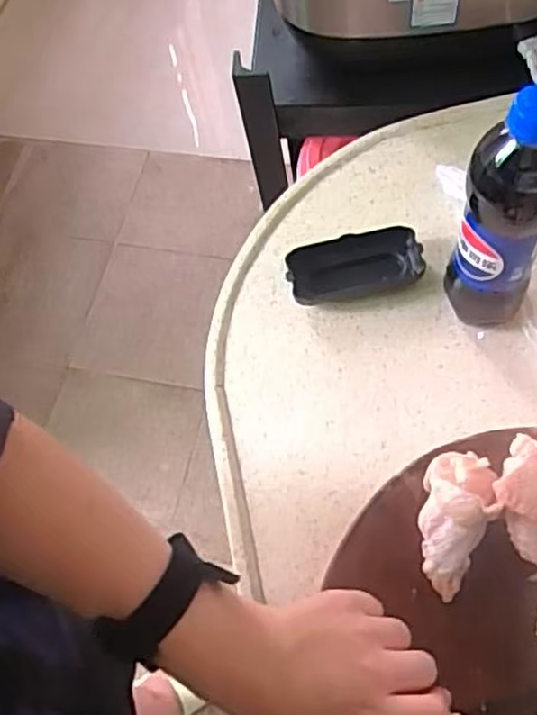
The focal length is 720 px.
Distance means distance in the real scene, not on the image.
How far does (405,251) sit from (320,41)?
26.8 centimetres

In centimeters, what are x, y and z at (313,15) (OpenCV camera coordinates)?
(4.4, -33.8, 67.5)

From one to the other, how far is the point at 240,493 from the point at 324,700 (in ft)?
0.564

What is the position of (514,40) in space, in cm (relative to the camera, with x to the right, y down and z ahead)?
(25.0, -32.2, 68.5)

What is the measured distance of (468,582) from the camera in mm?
469

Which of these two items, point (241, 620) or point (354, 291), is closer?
point (241, 620)

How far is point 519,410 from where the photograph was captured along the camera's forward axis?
0.543 metres

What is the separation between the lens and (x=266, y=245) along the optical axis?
62.8cm

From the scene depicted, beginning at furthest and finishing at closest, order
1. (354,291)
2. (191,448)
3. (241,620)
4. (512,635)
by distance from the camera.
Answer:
(191,448)
(354,291)
(512,635)
(241,620)

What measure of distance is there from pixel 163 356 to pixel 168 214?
35.1cm

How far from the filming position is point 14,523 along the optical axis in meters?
0.374

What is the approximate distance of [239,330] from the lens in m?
0.599

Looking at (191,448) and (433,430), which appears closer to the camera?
(433,430)

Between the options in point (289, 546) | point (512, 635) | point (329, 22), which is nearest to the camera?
point (512, 635)

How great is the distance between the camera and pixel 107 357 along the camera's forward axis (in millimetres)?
1526

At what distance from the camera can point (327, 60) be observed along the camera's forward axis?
2.421ft

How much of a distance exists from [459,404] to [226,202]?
3.770ft

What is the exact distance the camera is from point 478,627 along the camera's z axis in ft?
1.514

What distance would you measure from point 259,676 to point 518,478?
0.633 ft

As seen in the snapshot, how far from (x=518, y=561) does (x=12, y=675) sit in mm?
312

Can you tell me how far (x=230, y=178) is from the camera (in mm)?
1607

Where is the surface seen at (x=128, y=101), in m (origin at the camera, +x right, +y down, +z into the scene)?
(-0.396, -0.728, 1.994)
